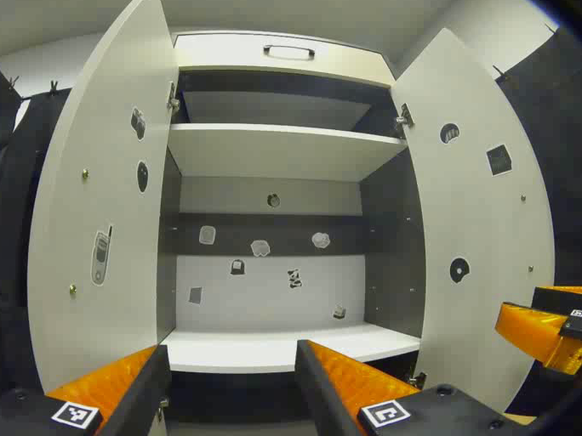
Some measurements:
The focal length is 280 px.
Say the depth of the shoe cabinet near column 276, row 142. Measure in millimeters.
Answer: 508 millimeters
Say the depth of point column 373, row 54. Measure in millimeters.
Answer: 564 millimeters
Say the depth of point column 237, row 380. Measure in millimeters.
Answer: 607 millimeters
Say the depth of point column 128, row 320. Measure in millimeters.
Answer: 246 millimeters
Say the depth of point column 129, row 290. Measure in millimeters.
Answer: 257 millimeters
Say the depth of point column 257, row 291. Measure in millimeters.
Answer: 675 millimeters
